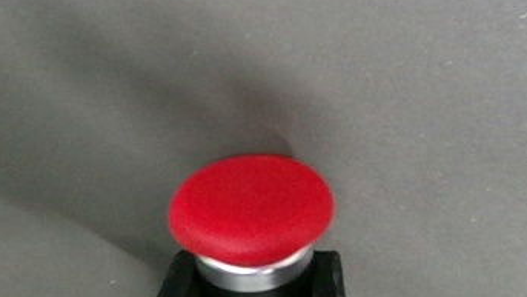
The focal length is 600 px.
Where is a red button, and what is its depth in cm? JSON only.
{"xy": [246, 211], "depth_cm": 13.6}
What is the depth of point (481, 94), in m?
0.15
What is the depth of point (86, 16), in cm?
14.3
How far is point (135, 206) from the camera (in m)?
0.17
